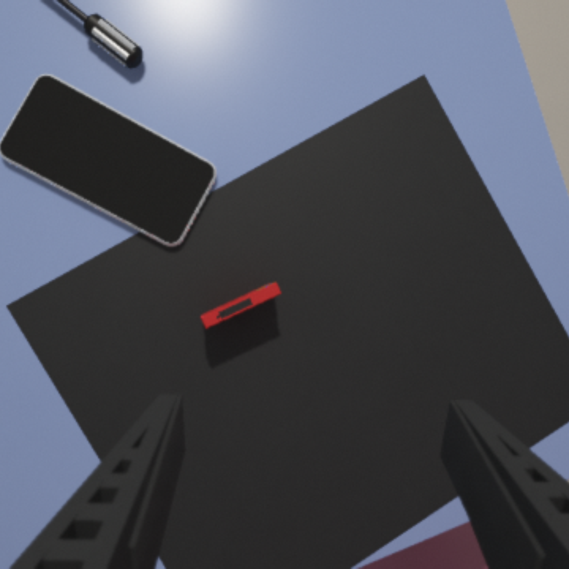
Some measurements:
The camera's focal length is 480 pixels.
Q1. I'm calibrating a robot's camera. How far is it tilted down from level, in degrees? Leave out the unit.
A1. 82

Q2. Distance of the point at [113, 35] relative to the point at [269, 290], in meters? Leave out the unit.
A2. 0.23

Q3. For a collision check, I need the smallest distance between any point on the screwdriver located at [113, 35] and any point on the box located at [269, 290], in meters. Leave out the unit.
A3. 0.20

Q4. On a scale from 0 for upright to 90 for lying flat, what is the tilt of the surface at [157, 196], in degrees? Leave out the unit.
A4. 90

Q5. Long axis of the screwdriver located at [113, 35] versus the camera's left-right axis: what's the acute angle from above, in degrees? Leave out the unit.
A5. 37

